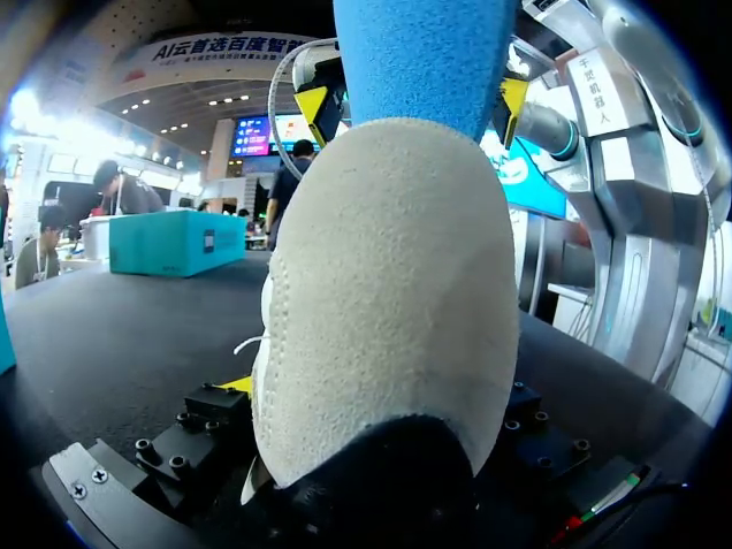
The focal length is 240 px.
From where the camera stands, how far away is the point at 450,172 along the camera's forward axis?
50 mm

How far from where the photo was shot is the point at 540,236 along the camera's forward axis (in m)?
1.595

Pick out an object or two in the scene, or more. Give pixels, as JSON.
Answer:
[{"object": "blue insole", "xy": [425, 58]}]

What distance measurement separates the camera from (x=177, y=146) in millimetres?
4465

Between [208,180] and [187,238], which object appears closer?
[187,238]

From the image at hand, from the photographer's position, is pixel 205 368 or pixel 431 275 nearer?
pixel 431 275

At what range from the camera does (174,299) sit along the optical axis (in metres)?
0.273

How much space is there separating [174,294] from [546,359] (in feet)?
1.678

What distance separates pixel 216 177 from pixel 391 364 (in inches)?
266.36

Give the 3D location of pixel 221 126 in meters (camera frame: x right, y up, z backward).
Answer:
(-3.822, 3.978, -4.743)

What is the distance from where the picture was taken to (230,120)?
15.684 ft

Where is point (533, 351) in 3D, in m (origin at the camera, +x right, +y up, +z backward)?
(0.187, -0.085, -0.215)

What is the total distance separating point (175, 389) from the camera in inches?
4.38

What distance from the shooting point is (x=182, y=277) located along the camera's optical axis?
395 millimetres

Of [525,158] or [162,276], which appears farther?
[525,158]

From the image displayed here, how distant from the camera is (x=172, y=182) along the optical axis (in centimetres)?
453.3

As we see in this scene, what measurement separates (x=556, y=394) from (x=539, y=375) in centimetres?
3.2

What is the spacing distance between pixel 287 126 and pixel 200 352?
6342 millimetres
